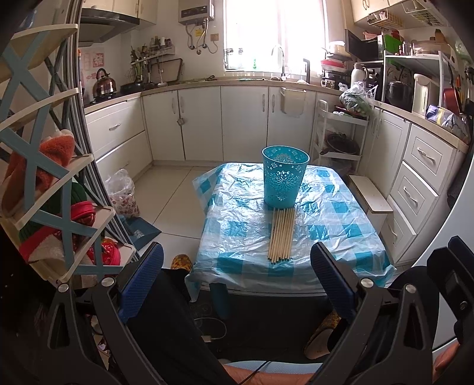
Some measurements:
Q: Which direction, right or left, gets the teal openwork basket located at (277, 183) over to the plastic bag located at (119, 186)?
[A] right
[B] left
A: B
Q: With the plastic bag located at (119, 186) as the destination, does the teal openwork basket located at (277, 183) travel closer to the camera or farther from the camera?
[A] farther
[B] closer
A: A
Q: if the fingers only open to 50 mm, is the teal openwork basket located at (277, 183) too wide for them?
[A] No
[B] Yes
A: B
